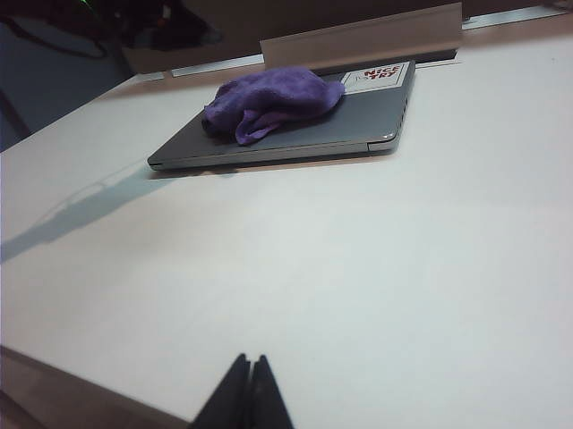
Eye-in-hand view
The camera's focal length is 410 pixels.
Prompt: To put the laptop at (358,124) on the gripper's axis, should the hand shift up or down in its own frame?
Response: down

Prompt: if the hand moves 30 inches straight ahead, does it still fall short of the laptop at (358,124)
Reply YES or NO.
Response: NO

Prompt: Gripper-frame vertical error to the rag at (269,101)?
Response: 2.3 inches down

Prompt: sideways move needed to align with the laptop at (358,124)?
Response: 3.0 inches right

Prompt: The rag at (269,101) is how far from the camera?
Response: roughly 19.0 inches

